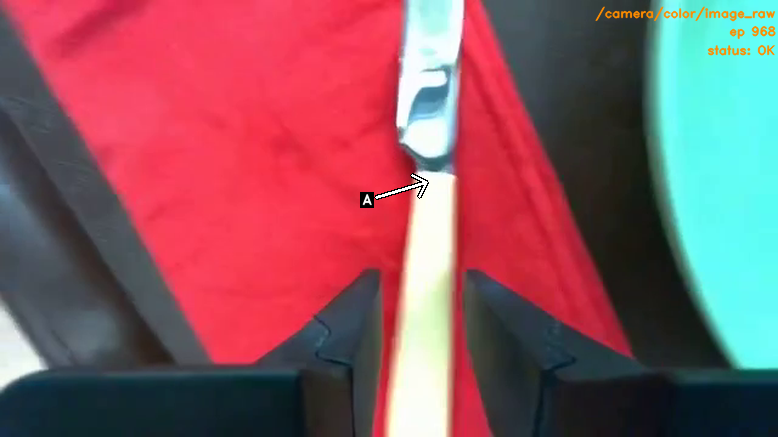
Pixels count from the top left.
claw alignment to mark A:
left: 0.001 metres / up: 0.028 metres
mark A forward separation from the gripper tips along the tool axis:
0.010 metres
